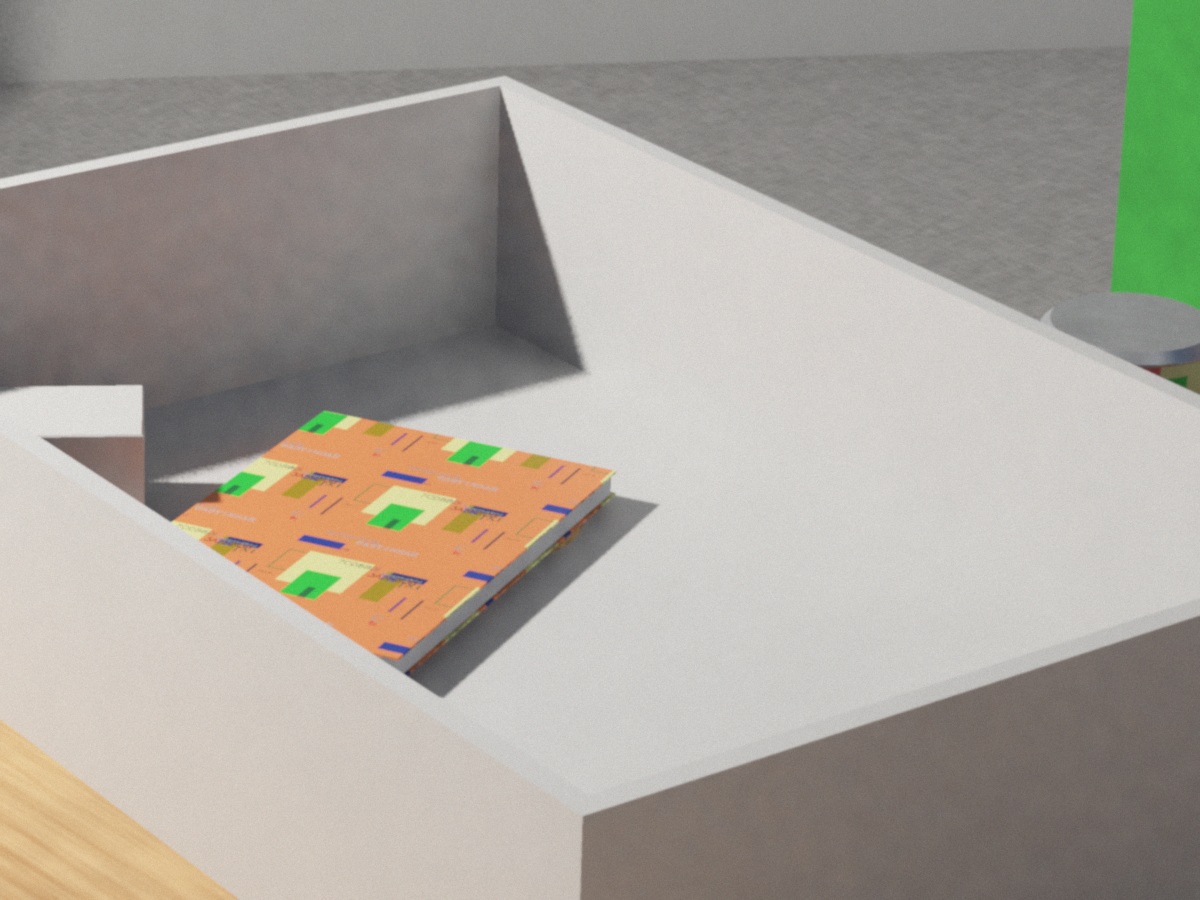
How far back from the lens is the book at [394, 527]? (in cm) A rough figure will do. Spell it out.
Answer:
One hundred seventy-eight centimetres
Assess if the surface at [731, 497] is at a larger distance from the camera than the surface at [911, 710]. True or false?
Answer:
True
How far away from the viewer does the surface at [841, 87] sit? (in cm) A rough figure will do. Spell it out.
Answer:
Five hundred twelve centimetres
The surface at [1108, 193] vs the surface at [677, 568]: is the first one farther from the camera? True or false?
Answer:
True
